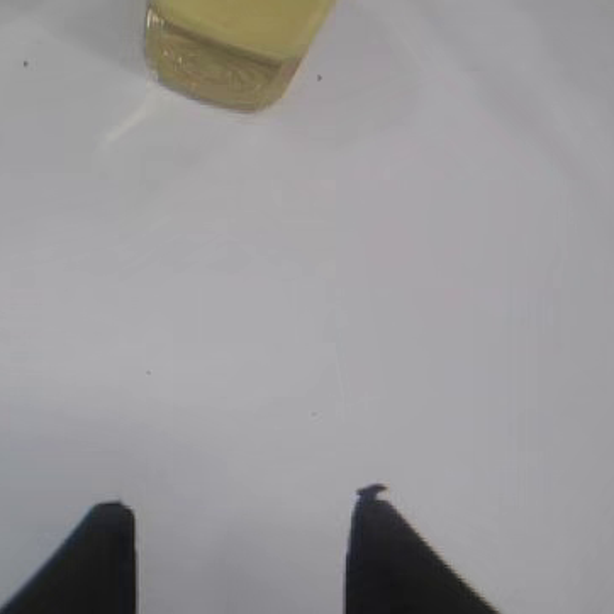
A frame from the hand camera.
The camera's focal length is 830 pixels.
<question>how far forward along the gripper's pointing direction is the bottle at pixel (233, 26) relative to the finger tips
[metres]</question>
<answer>0.195</answer>
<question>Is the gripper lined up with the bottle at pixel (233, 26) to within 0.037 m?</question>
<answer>Nope.</answer>
